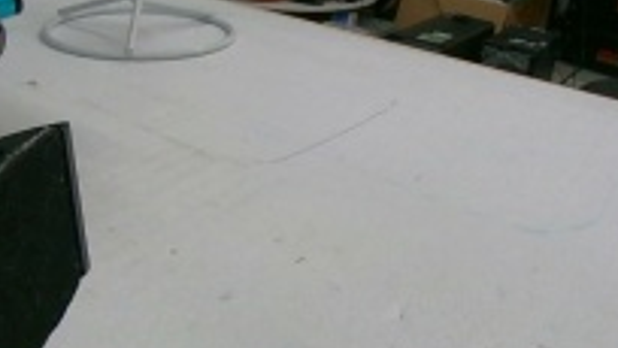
What's the distance between pixel (189,285) and pixel (461,279)? [centimetres] Tell me briefly.
I get 9.3 centimeters.
Tell me the distance from the viewpoint to pixel (195,325). [centimetres] Tell me briefly.
Somewhere near 20.2 centimeters.
Does pixel (189,285) appear closer to the camera than pixel (316,195) in this picture?
Yes
If I'm looking through this camera, how far away is pixel (461,279)? [centimetres] Tell me briefly.
23.2 centimeters, roughly.
pixel (192,249) vs pixel (513,128), which is further away
Tell me briefly.
Pixel (513,128) is further.
What's the range from the camera to pixel (189,10)? [centimetres] Tell me briefly.
It's 54.1 centimeters away.
